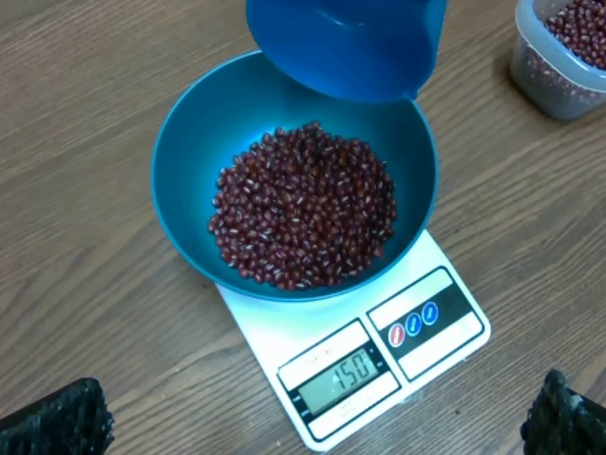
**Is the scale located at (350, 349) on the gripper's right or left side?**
right

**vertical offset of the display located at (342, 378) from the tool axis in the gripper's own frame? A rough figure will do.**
It's 14 cm down in the gripper's frame.

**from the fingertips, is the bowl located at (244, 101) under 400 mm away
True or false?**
true

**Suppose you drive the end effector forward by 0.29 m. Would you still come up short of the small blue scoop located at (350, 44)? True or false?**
false

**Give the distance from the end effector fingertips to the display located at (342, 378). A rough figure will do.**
The gap is 22 cm.

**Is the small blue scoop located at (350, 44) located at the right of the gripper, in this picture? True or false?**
true

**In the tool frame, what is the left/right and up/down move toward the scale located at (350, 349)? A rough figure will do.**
The gripper should go 2 cm right and 13 cm down.

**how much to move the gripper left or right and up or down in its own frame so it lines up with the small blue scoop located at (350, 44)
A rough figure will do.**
You'd move 1 cm right and 6 cm up.

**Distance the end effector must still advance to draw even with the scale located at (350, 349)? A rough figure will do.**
18 cm more.

